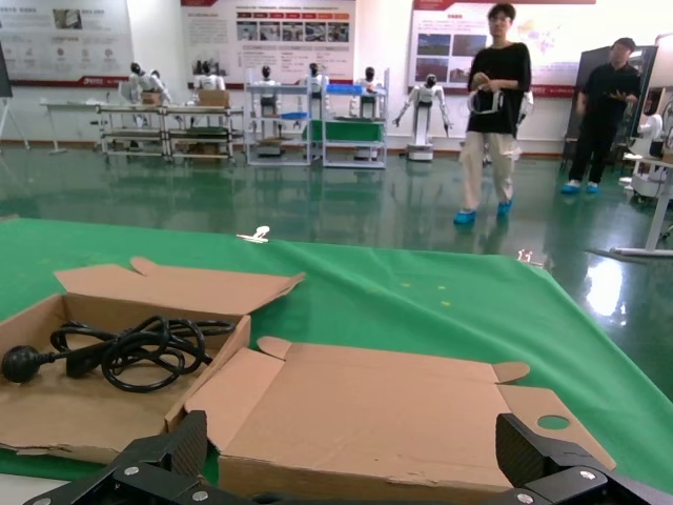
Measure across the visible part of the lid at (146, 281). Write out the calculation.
Actual size ≈ 30.4 cm
Endpoints: (55, 273), (281, 295)
Size in pixels = √((281 − 55)² + (295 − 273)²) = 227 px
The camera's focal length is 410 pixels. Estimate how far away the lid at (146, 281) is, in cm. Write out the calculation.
Depth = focal length × actual size / size in pixels = 410 × 30.4 / 227 = 54.9 cm
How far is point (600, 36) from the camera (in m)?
5.156
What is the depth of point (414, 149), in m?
5.432
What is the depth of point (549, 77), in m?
5.363
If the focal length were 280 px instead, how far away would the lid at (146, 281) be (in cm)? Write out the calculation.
Depth = focal length × actual size / size in pixels = 280 × 30.4 / 227 = 37.5 cm
